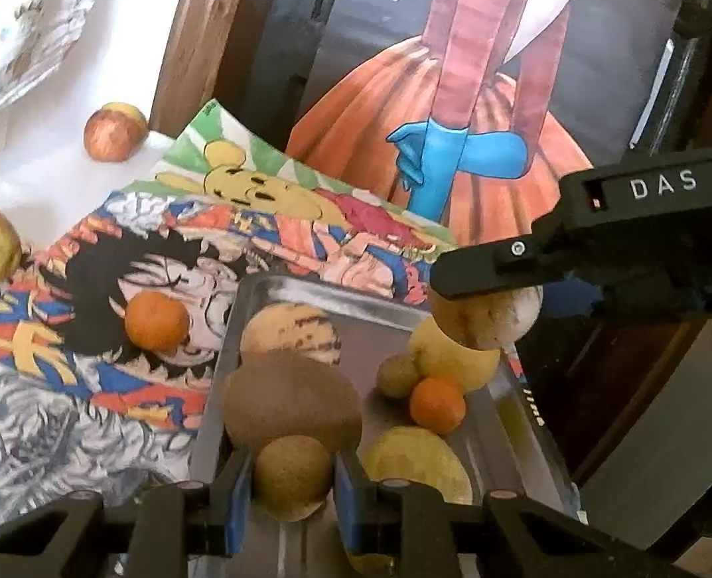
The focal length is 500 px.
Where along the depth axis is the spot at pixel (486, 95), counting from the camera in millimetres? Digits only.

791

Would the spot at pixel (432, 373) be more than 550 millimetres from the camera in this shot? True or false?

false

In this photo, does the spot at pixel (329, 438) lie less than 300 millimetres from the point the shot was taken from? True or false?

true

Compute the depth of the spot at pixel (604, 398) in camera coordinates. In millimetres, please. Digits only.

886

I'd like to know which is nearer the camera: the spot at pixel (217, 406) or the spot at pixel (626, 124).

spot at pixel (217, 406)

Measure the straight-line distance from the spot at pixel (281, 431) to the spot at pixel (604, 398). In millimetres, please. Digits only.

890

